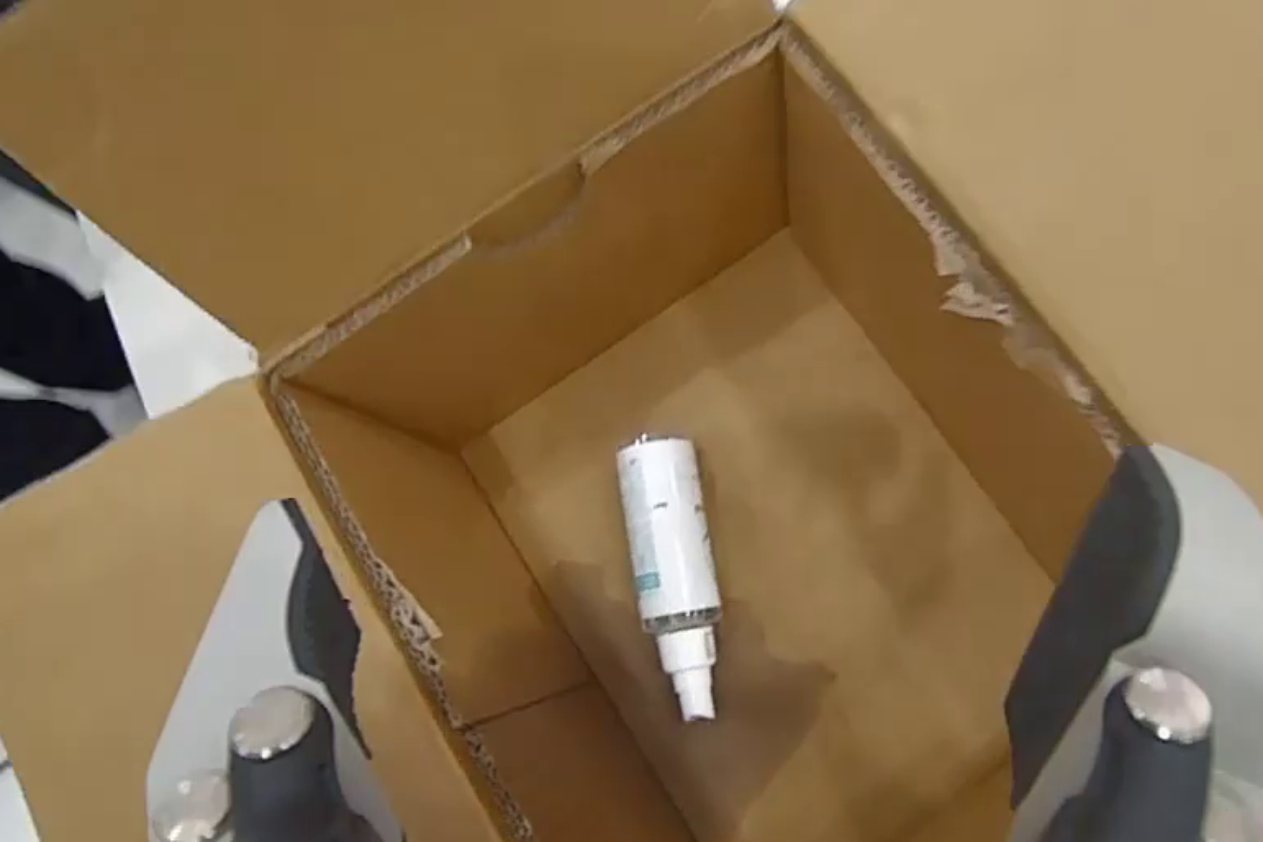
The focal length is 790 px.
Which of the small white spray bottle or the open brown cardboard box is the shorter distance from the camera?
The open brown cardboard box
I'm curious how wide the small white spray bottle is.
3.8 centimetres
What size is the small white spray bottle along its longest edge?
13.3 centimetres
